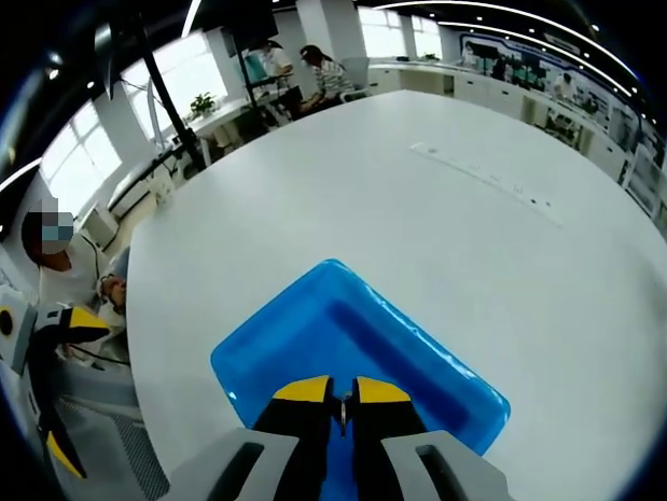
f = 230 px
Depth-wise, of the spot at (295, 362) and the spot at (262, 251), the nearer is the spot at (295, 362).
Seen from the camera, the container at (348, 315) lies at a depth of 18.6 cm.
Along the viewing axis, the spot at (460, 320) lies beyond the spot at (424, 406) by 4.0 cm.
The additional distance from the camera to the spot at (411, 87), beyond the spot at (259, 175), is 186.2 cm.
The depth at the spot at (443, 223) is 24.3 cm.
